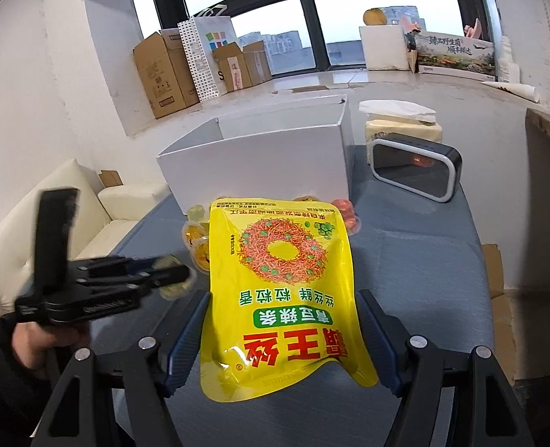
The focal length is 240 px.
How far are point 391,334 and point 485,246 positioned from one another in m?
0.76

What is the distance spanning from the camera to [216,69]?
33.12 inches

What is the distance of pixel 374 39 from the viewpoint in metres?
0.61

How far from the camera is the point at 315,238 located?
13.3cm

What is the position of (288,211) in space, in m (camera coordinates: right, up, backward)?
(0.008, 0.007, -0.145)

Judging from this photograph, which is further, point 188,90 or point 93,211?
point 93,211

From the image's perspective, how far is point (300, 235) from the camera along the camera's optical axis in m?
0.13

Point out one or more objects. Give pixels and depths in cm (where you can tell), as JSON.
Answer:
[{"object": "blue table", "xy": [422, 256], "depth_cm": 22.0}, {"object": "large yellow snack bag", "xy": [285, 293], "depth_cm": 10.5}, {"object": "black-and-white speaker", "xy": [415, 170], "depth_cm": 28.4}, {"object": "cream sofa", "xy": [11, 241]}, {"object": "tissue pack", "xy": [403, 123], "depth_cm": 32.5}, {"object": "open white box", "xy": [261, 154], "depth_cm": 28.9}]

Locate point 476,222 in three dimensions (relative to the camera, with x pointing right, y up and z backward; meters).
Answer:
(0.579, 0.007, -0.519)

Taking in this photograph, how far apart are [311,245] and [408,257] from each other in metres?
0.16

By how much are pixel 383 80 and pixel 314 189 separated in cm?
39.3

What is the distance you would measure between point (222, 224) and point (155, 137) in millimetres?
860

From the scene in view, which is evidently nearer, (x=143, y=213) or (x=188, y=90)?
(x=188, y=90)

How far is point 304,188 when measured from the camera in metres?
0.30

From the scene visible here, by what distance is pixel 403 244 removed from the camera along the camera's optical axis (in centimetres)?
24.1

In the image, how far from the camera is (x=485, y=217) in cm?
49.4

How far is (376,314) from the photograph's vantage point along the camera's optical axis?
0.281ft

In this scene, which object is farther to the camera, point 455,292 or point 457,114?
point 457,114
